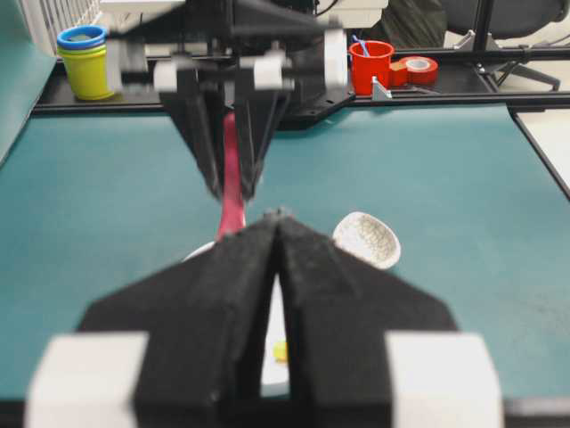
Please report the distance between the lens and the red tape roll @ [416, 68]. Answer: Close to 90.0cm.
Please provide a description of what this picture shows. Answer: Two black robotic grippers with white parts are positioned over a teal work surface, one of them holding a long reddish object, with a pale round item nearby and colourful containers along the far edge.
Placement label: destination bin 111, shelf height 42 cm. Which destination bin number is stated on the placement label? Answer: Bin 111
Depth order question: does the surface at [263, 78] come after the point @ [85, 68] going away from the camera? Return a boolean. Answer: False
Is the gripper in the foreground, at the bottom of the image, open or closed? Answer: Closed or nearly closed
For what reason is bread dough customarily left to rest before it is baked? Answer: It is left to rest so that the yeast can produce gas and make the dough rise.
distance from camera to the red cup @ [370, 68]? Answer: About 85.2cm from the camera.
